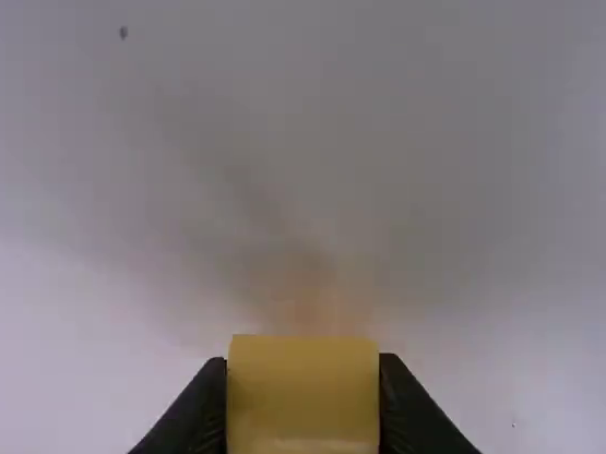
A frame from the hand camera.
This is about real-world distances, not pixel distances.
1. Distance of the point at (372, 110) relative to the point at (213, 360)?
The distance is about 5.9 cm.
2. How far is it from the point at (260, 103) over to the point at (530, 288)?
Roughly 7.6 cm.
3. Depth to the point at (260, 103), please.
8.0 cm or so.
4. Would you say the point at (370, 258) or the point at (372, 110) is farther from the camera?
The point at (370, 258) is more distant.
